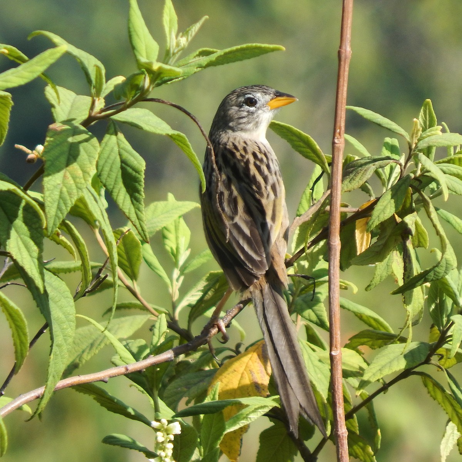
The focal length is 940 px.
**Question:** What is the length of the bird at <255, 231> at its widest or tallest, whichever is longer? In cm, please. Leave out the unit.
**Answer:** 17

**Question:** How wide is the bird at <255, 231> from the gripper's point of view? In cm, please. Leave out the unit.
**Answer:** 4

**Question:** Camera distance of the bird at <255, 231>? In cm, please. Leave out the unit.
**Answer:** 46

